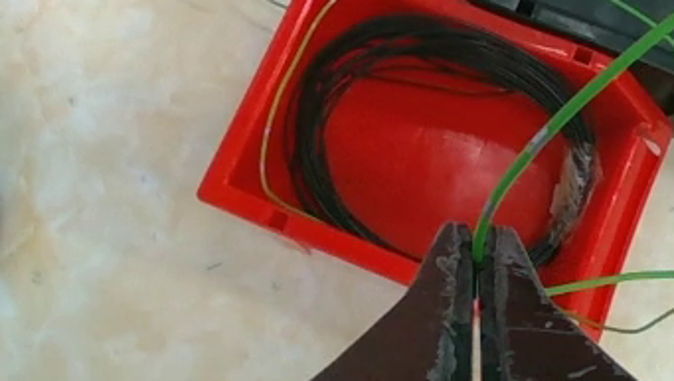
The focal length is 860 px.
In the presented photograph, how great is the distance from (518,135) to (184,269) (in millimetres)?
175

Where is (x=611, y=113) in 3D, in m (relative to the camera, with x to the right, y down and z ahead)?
(0.124, -0.035, 0.371)

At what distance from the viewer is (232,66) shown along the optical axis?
44.5 centimetres

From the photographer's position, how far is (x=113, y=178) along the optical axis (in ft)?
1.44

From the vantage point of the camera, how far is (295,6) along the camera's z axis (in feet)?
1.20

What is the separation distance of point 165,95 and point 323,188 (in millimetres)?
98

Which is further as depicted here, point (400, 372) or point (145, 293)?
point (145, 293)

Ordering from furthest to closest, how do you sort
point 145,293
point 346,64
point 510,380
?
point 145,293, point 346,64, point 510,380

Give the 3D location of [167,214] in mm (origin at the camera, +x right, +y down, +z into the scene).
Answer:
(-80, 11, 435)

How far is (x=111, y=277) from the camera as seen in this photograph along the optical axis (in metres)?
0.43

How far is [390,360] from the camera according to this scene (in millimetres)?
89

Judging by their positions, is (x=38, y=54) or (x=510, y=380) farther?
(x=38, y=54)

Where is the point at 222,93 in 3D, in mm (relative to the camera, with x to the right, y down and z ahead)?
(-56, -49, 443)

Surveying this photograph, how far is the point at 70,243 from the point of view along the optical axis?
0.44 m

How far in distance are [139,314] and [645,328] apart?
0.795ft

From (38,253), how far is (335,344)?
0.15m

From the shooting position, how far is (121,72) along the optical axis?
0.45 m

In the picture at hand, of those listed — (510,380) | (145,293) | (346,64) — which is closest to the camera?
(510,380)

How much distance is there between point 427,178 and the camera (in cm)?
41.9

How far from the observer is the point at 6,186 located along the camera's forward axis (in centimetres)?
44.4

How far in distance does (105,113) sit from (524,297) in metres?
0.37

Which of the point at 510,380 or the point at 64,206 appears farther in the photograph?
the point at 64,206

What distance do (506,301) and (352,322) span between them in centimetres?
31.6
